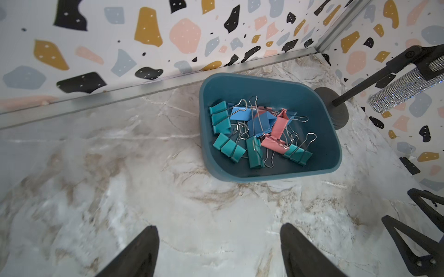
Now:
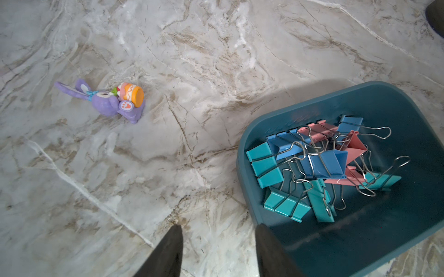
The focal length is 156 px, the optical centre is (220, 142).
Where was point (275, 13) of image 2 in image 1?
[169, 167]
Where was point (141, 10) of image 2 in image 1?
out of view
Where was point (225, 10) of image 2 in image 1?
[89, 199]
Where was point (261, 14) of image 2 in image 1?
[149, 180]
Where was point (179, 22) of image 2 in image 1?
out of view
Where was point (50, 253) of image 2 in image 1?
out of view
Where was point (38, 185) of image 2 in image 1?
out of view
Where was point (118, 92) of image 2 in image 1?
out of view
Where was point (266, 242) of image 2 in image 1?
on the gripper
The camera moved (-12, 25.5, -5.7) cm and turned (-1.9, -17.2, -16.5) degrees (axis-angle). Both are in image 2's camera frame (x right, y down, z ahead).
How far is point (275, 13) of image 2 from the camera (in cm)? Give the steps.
Match in image 1: (169, 167)
Lens distortion: small, but non-square pixels can throw off triangulation
Depth ~ 30.9 cm
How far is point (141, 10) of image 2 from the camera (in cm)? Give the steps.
Match in image 1: out of view, so can't triangulate
Depth ~ 27.2 cm
